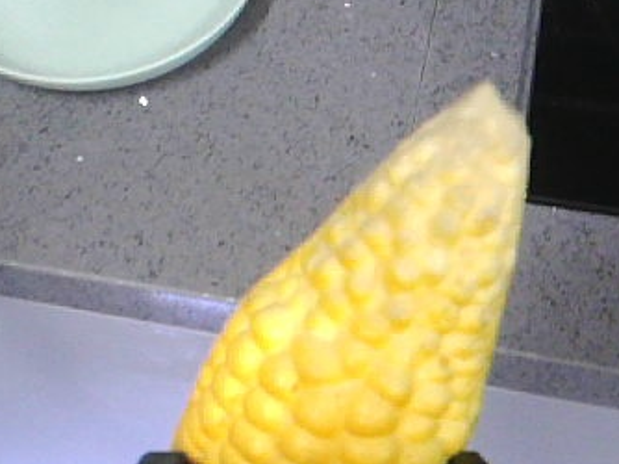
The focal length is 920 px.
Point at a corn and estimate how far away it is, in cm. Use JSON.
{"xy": [338, 394], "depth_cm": 10.2}
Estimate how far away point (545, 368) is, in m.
0.445
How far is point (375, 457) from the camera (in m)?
0.104
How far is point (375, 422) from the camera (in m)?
0.103
